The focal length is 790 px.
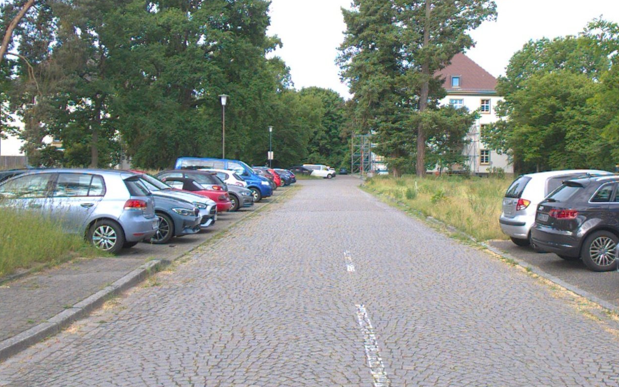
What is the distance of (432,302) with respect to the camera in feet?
30.5

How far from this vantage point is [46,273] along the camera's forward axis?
11262mm

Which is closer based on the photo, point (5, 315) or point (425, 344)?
point (425, 344)

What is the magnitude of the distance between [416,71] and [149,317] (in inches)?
2735

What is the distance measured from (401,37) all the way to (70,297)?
228 ft

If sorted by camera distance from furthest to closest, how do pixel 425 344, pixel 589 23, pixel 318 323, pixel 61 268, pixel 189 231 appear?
pixel 589 23 → pixel 189 231 → pixel 61 268 → pixel 318 323 → pixel 425 344

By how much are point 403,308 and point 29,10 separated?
189 feet

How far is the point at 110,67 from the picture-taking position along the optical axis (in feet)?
258

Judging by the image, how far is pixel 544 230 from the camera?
1263 cm

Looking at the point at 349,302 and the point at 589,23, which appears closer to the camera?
the point at 349,302

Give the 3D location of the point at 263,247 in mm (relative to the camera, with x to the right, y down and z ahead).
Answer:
(-920, 1031, 16135)

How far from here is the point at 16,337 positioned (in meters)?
7.37

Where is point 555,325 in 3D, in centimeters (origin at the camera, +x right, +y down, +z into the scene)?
(254, 130, 814)

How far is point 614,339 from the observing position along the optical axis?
7569 mm

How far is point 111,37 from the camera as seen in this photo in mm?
73349

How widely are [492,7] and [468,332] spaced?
69.2 metres

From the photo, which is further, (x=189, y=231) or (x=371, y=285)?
(x=189, y=231)

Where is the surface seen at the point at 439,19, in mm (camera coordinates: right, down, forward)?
(12505, -15971, 75903)

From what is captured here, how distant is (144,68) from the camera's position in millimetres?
74414

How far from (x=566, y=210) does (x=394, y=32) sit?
66.1m

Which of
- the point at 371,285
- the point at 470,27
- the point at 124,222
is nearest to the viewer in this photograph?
the point at 371,285

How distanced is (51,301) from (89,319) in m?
0.77

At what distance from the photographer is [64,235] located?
43.1 ft
